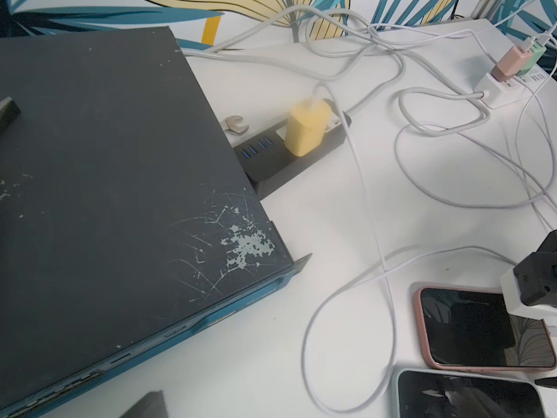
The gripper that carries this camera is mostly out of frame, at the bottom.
From the end effector fingertips to the pink-cased phone it is 23 cm.
